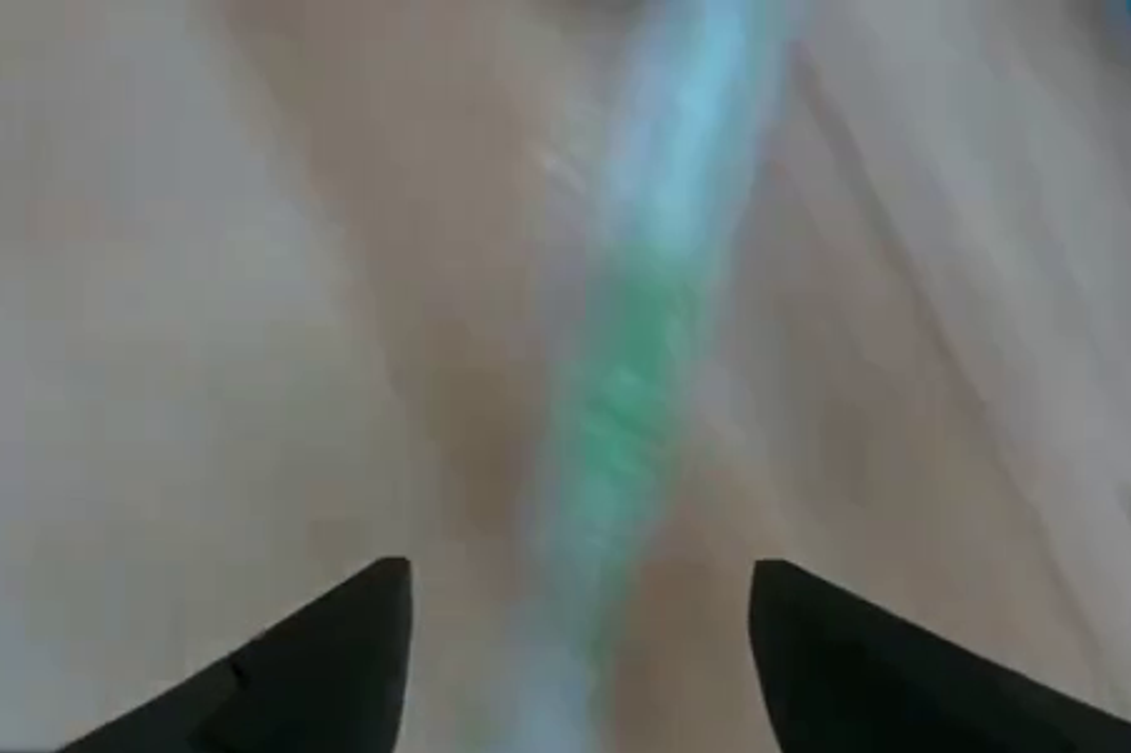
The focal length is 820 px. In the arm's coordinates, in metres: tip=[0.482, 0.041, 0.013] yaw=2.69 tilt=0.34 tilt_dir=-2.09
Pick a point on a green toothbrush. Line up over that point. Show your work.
Green toothbrush: pixel (619, 414)
Spot straight below the gripper: (570, 569)
Gap right in the image ≈ 0.007 m
Gap up in the image ≈ 0.024 m
Image right, in the arm's axes = (cos(yaw), sin(yaw)) = (cos(2.69), sin(2.69)) = (-0.900, 0.436)
Image up, in the arm's axes = (-sin(yaw), cos(yaw)) = (-0.436, -0.900)
Move = gap right × image right + gap up × image up = 0.007 × (-0.900, 0.436) + 0.024 × (-0.436, -0.900) = (-0.017, -0.019) m
Goal = tip + move = (0.482, 0.041) + (-0.017, -0.019) = (0.465, 0.022) m
Length of the move = √((-0.017)² + (-0.019)²) = 0.025 m
Lined up already (within 0.02 m)? 0.025 ≥ 0.02, so no
